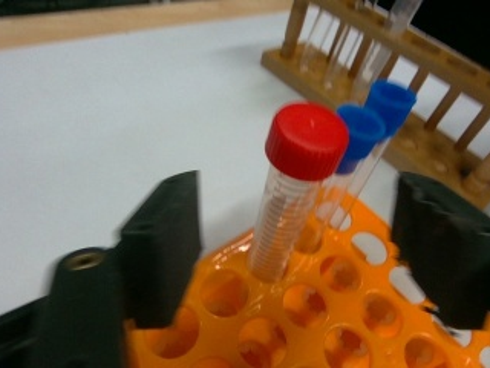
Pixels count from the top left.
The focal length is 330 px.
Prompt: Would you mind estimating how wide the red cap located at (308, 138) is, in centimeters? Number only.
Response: 2.0

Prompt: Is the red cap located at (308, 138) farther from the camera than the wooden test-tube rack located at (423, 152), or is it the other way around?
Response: wooden test-tube rack

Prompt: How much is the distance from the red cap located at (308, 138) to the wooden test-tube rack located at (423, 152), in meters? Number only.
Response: 0.224

